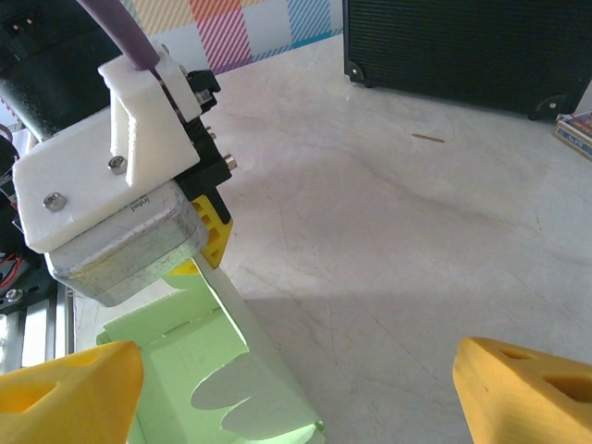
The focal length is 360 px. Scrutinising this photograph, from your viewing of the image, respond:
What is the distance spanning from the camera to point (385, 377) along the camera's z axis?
27.6 centimetres

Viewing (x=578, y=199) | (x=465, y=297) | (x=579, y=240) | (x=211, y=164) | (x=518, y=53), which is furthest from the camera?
(x=518, y=53)

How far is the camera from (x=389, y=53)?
48.1cm

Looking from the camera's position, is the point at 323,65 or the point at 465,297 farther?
the point at 323,65

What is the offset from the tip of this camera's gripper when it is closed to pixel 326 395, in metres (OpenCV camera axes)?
(0.025, 0.095, 0.181)

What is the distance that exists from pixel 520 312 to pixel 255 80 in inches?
20.22

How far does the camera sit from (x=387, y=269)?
33.9 cm

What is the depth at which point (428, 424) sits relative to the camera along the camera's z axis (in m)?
0.252

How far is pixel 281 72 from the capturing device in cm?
62.0

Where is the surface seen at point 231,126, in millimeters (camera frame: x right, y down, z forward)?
(-88, -142, 532)

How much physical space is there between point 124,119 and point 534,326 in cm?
32.0

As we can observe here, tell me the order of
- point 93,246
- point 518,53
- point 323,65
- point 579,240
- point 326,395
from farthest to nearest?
point 323,65 → point 518,53 → point 579,240 → point 326,395 → point 93,246

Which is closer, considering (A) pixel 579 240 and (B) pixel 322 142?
(A) pixel 579 240

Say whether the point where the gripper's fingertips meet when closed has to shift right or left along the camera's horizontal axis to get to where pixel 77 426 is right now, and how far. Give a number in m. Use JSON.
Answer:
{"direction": "left", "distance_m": 0.042}

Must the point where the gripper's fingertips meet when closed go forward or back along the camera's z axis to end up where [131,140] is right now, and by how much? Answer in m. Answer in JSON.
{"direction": "forward", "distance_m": 0.032}

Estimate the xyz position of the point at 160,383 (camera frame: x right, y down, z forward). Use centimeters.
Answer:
(-10.6, 12.9, 29.1)

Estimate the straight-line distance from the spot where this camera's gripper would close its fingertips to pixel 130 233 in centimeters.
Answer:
7.9

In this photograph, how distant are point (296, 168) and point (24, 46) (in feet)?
1.083

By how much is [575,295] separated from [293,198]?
276mm

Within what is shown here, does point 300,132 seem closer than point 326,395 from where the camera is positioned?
No

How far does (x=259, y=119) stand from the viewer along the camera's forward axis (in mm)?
533

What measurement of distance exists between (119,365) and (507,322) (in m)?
0.301

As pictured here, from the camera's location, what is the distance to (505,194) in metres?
0.378

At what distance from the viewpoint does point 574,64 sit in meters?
0.378

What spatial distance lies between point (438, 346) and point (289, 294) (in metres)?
0.132

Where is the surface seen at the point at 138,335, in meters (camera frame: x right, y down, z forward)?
(-0.127, 0.093, 0.299)

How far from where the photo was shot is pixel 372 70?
1.692ft
